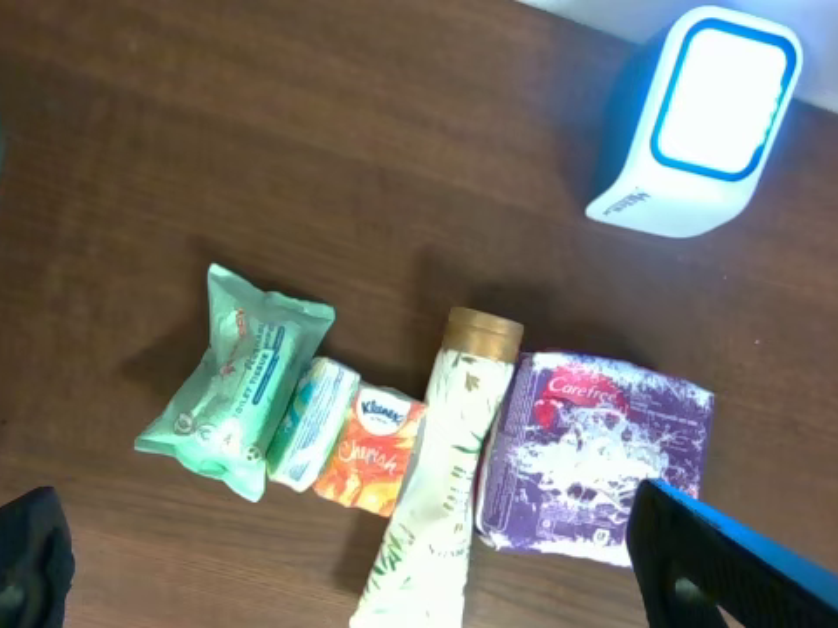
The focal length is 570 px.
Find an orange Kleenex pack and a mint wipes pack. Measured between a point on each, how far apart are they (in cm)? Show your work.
Orange Kleenex pack: at (364, 471), depth ≈ 34.6 cm
Mint wipes pack: at (213, 430), depth ≈ 31.9 cm
Gap across the image ≈ 9.1 cm
Depth gap = 34.6 - 31.9 = 2.7 cm
Total distance = √(gap across the image² + depth gap²) = √(9.1² + 2.7²) = 9.5 cm
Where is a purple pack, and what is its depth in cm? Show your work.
Location: (601, 428)
Edge pixels: (489, 443), (701, 479)
Size in the image = √((701 - 489)² + (479 - 443)²) = 215 px
Real size ≈ 13.2 cm
Depth = focal length · real size / size in the image = 570 · 13.2 / 215 = 35.0 cm
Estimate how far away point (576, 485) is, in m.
0.332
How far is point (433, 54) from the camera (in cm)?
40.1
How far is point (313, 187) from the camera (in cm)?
38.3
